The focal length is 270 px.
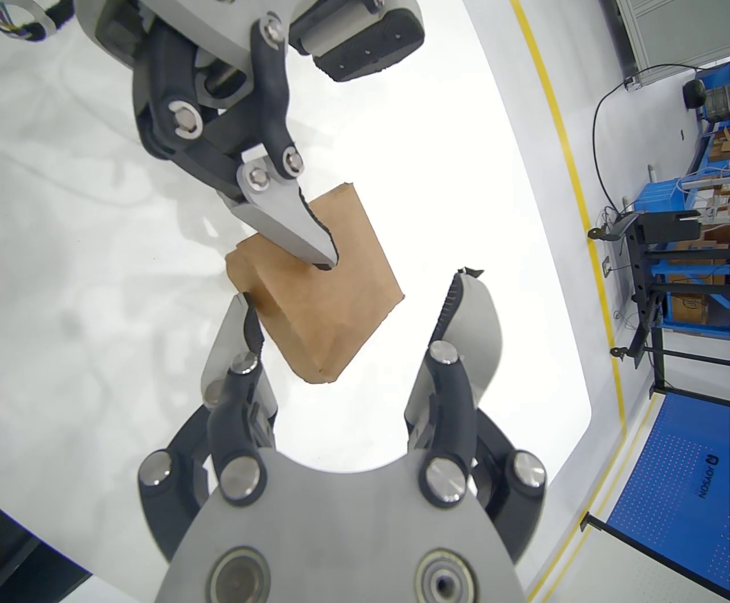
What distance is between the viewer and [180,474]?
6.9cm

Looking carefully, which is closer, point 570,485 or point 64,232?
point 64,232

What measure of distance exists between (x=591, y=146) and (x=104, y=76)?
7.830ft

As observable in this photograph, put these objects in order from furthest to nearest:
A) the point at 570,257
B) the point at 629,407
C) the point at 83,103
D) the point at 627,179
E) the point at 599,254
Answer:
the point at 629,407
the point at 627,179
the point at 599,254
the point at 570,257
the point at 83,103

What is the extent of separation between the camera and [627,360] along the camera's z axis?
215.1 centimetres

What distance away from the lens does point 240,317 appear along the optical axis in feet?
0.366

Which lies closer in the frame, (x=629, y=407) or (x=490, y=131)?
(x=490, y=131)

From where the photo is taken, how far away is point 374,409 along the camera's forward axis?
28.3cm

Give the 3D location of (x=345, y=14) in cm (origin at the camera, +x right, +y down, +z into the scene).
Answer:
(-0.1, -11.4, 10.6)

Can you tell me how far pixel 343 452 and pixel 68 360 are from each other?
23.6 centimetres

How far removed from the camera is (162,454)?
0.239 ft

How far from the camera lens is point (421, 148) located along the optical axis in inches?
10.80

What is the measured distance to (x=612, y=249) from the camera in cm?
182.5

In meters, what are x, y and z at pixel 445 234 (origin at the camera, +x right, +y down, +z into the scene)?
(0.105, -0.062, 0.298)

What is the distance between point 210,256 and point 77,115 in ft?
0.394

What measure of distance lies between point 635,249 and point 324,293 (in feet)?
8.225

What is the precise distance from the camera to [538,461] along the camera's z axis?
0.219 ft

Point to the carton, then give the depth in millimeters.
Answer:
[343, 304], 145 millimeters
